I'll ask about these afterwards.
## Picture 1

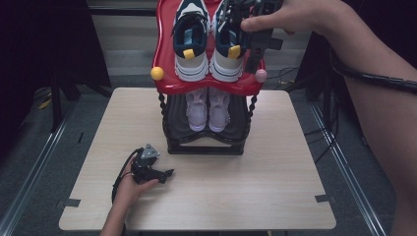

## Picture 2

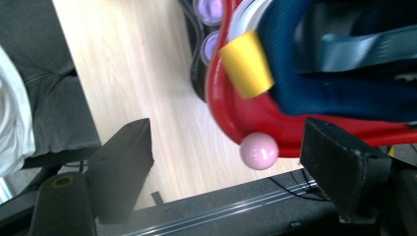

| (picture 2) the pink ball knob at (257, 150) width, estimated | 0.030 m |
